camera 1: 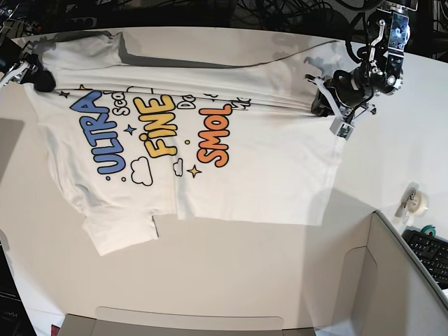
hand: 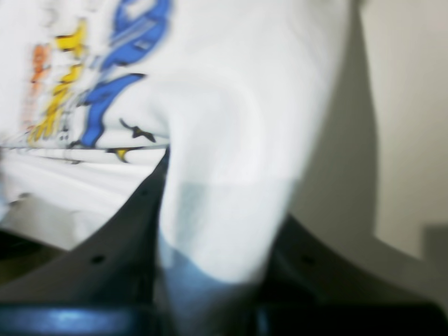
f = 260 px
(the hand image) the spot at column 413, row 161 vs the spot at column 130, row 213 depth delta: 4.1cm
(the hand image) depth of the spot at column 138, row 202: 8.5cm
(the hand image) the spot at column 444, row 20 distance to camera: 11.2cm
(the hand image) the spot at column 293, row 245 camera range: 7.3cm
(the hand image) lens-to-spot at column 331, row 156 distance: 13.3cm
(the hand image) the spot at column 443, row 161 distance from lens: 11.4cm
